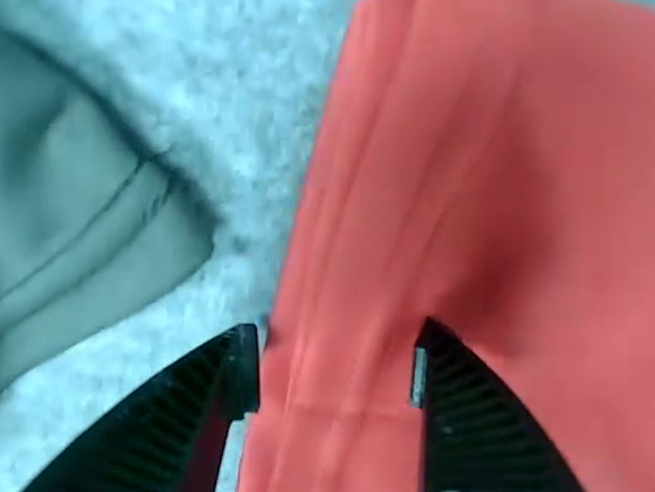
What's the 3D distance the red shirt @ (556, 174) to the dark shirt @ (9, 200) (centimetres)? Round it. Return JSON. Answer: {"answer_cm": 9}
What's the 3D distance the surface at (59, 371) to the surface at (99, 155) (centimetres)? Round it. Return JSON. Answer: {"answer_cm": 6}
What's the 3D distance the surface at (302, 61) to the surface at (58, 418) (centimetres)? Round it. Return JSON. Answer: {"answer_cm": 10}
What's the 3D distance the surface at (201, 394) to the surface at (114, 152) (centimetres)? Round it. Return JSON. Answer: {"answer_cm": 4}
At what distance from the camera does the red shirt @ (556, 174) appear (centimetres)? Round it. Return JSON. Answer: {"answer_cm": 10}
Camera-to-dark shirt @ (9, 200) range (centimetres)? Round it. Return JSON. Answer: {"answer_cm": 9}
